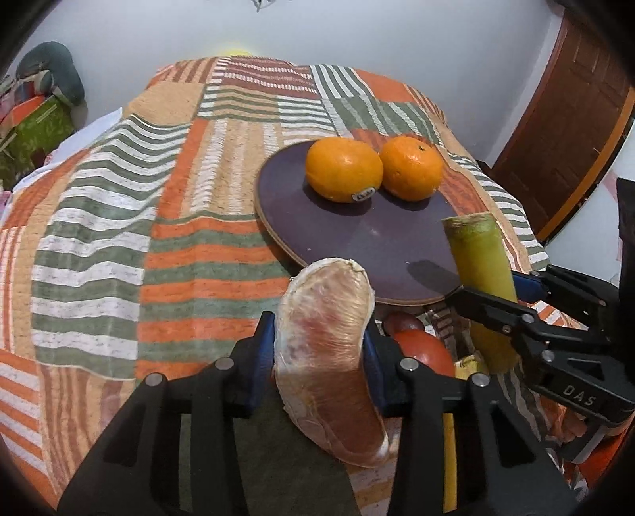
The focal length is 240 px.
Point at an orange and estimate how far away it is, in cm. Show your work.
Location: (345, 169)
Edges: (305, 165), (382, 175)
Apparent size = √((382 - 305)² + (175 - 165)²) = 78 px
True size ≈ 5.9 cm
Distance = focal length × true size / apparent size = 240 × 5.9 / 78 = 18.2 cm
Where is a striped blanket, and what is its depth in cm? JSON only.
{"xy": [139, 260], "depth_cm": 13.2}
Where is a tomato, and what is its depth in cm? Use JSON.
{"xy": [417, 344], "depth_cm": 10.6}
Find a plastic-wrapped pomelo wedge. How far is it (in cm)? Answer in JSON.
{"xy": [327, 305], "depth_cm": 9.9}
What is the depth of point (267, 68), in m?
0.37
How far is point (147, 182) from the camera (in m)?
0.17
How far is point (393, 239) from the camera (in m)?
0.19
